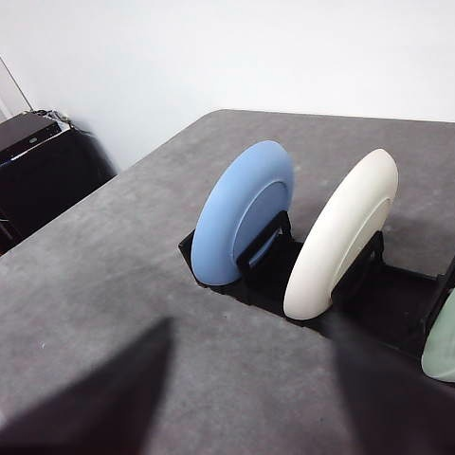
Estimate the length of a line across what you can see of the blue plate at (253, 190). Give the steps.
Actual size ≈ 18.4 cm
Edge pixels: (195, 275), (284, 150)
Size in pixels = √((284 - 195)² + (275 - 150)²) = 153 px
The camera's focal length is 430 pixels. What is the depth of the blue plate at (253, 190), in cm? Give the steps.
Distance = focal length × actual size / size in pixels = 430 × 18.4 / 153 = 51.7 cm
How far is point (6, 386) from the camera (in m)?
0.577
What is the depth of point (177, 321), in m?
0.575
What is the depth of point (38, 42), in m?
1.542
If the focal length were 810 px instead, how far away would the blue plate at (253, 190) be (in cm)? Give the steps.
Distance = focal length × actual size / size in pixels = 810 × 18.4 / 153 = 97.4 cm
